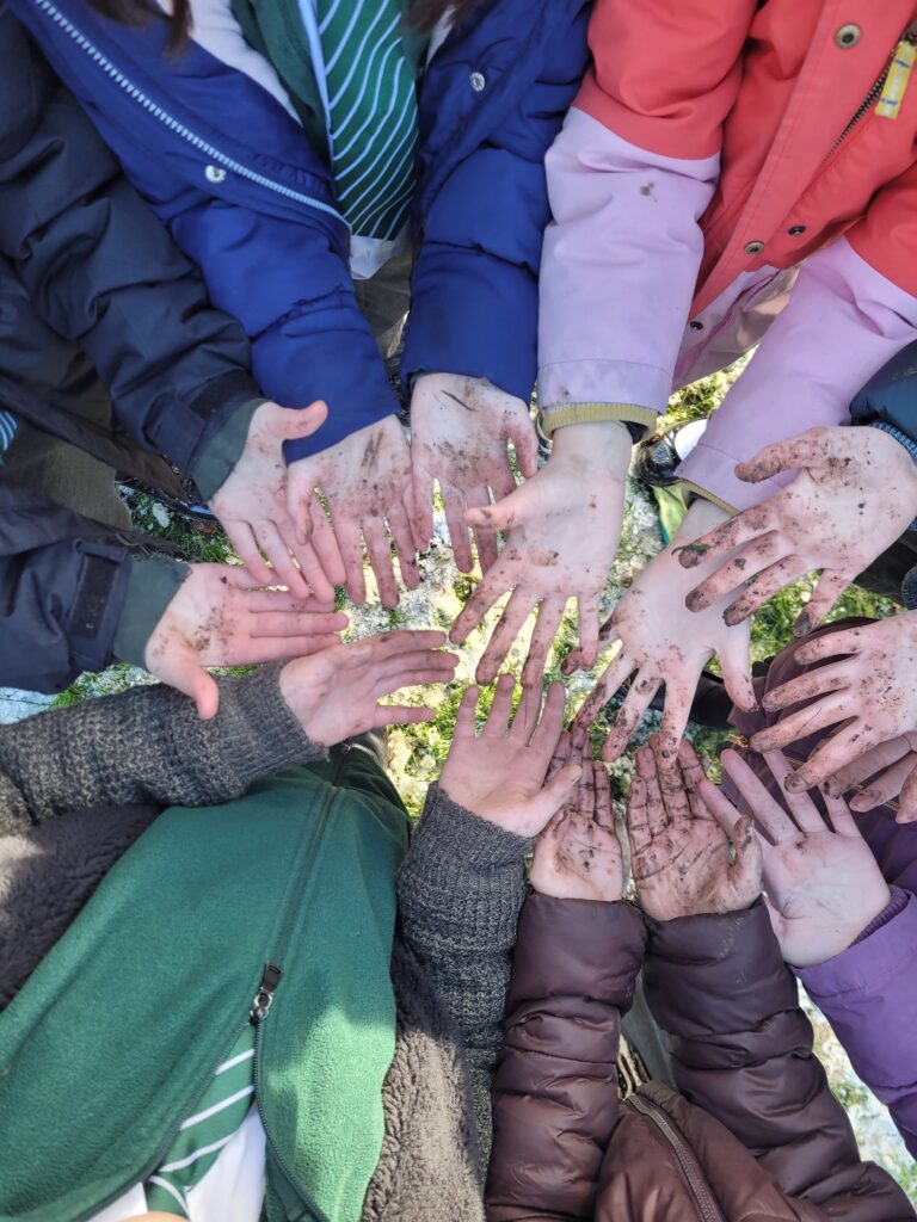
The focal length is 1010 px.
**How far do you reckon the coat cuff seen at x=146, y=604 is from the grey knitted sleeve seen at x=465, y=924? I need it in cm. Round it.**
31 cm

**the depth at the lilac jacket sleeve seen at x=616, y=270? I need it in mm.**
669 mm

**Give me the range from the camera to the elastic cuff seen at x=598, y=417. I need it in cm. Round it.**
69 cm

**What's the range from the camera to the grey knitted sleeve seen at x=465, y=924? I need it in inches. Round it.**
27 in

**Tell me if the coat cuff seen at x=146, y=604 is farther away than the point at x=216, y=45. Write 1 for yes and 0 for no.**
1

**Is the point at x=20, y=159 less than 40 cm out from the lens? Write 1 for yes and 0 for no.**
0

